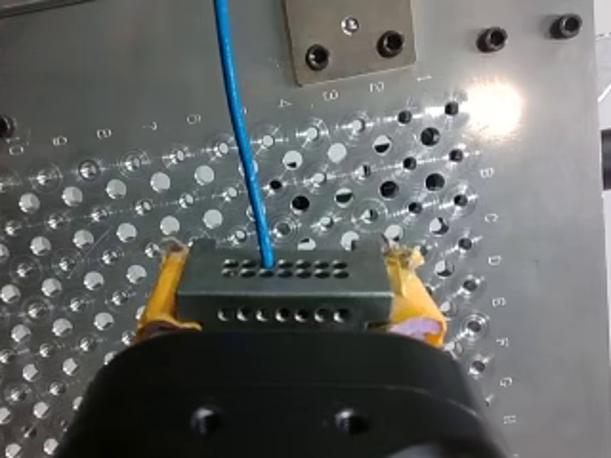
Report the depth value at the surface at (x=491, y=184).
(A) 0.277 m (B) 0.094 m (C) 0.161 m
A
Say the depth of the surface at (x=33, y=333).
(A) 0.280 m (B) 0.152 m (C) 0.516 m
A
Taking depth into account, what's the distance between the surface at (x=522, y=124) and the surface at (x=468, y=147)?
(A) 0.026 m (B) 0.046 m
A
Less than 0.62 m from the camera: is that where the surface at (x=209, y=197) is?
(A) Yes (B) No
A
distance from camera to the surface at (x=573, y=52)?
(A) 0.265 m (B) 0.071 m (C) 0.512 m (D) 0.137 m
A
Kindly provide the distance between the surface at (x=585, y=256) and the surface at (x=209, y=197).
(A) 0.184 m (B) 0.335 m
A
